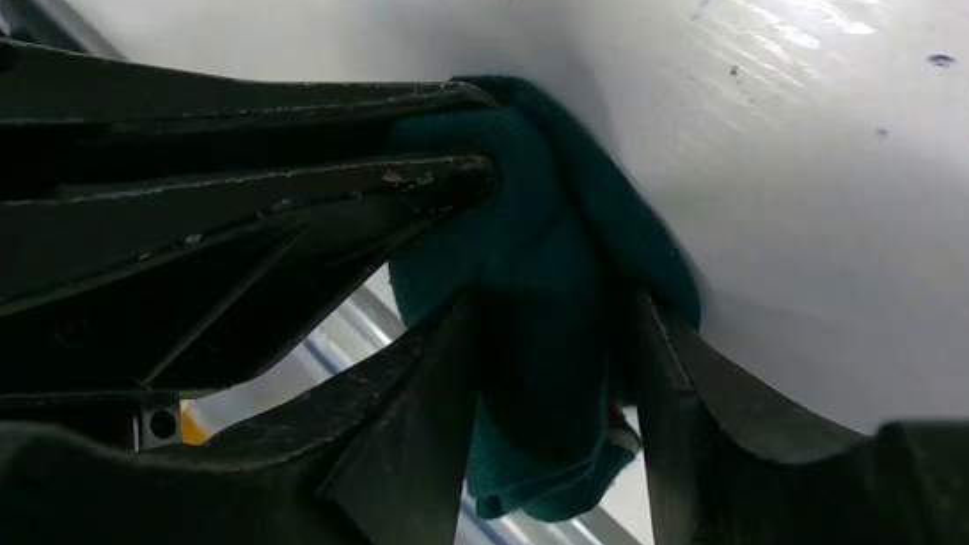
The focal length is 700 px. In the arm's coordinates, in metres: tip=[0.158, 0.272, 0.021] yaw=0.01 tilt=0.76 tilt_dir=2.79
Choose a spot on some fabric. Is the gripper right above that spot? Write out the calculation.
Fabric: at (556, 251)
Spot straight below the gripper: (555, 302)
Gap right in the picture ~ 0.002 m
Gap up in the picture ~ 0.016 m
Picture right, in the arm's axes = (cos(yaw), sin(yaw)) = (cos(0.01), sin(0.01)) = (1.000, 0.010)
Picture up, in the arm's axes = (-sin(yaw), cos(yaw)) = (-0.010, 1.000)
Move = gap right * picture right + gap up * picture up = 0.002 * (1.000, 0.010) + 0.016 * (-0.010, 1.000) = (0.002, 0.016) m
Goal = tip + move = (0.158, 0.272) + (0.002, 0.016) = (0.160, 0.288) m
Distance to move = sqrt(0.002**2 + 0.016**2) = 0.016 m
Lined up (within 0.02 m)? 0.016 < 0.02, so yes
